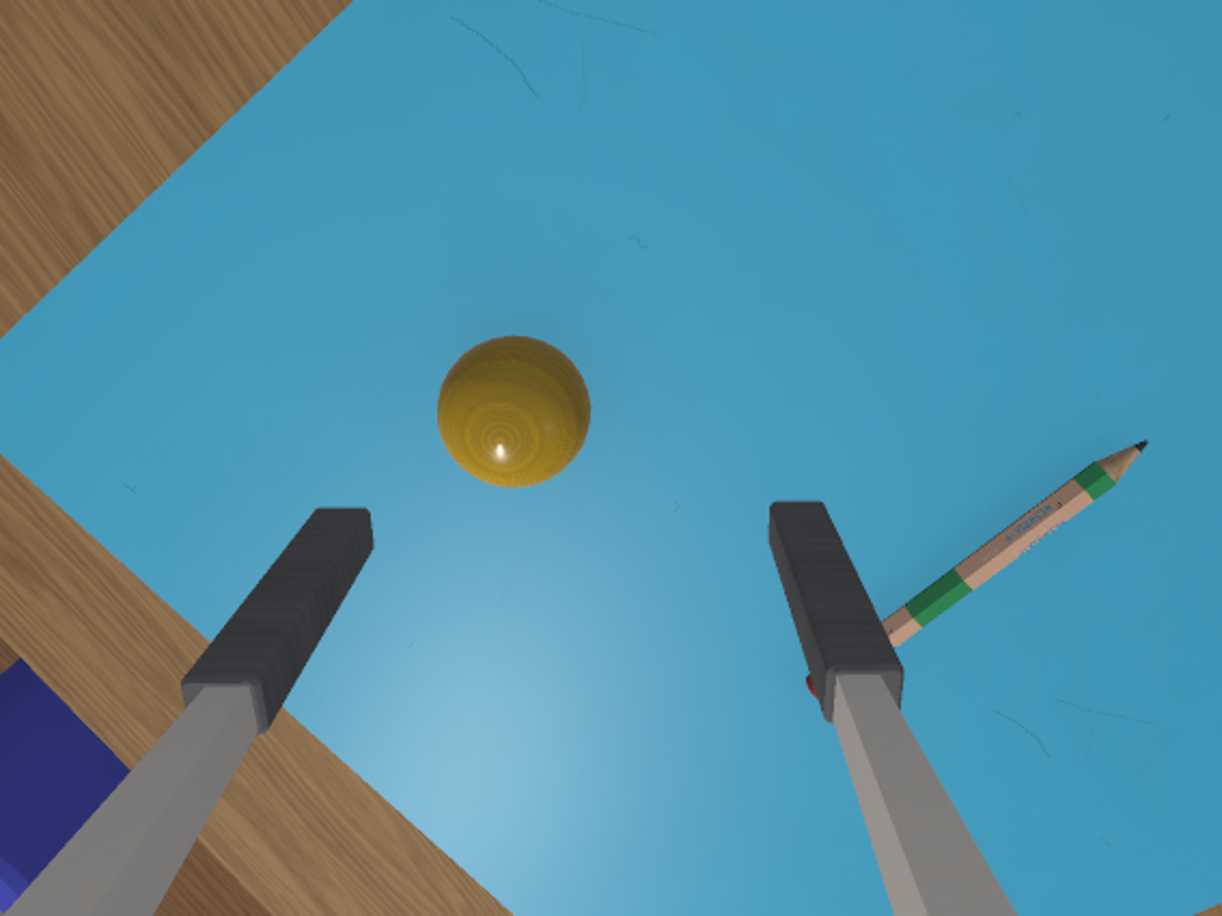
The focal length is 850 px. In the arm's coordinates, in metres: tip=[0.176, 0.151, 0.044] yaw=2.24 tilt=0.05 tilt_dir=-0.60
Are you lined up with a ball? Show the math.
Ball: at (514, 412)
Where the gripper would land: (616, 333)
Gap right in the picture ≈ -0.022 m
Gap up in the picture ≈ -0.008 m
Picture right, in the arm's axes = (cos(yaw), sin(yaw)) = (cos(2.24), sin(2.24)) = (-0.620, 0.784)
Picture up, in the arm's axes = (-sin(yaw), cos(yaw)) = (-0.784, -0.620)
Move = gap right × picture right + gap up × picture up = -0.022 × (-0.620, 0.784) + (-0.008) × (-0.784, -0.620) = (0.020, -0.012) m
Target = tip + move = (0.176, 0.151) + (0.020, -0.012) = (0.196, 0.139) m
Distance to move = √(0.020² + (-0.012)²) = 0.023 m
Lined up (within 0.02 m)? 0.023 ≥ 0.02, so no
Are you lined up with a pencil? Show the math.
Pencil: at (1007, 546)
Where the gripper would land: (616, 333)
Gap right in the picture ≈ 0.112 m
Gap up in the picture ≈ -0.061 m
Picture right, in the arm's axes = (cos(yaw), sin(yaw)) = (cos(2.24), sin(2.24)) = (-0.620, 0.784)
Picture up, in the arm's axes = (-sin(yaw), cos(yaw)) = (-0.784, -0.620)
Move = gap right × picture right + gap up × picture up = 0.112 × (-0.620, 0.784) + (-0.061) × (-0.784, -0.620) = (-0.022, 0.126) m
Target = tip + move = (0.176, 0.151) + (-0.022, 0.126) = (0.154, 0.277) m
Distance to move = √((-0.022)² + 0.126²) = 0.128 m
Lined up (within 0.02 m)? 0.128 ≥ 0.02, so no
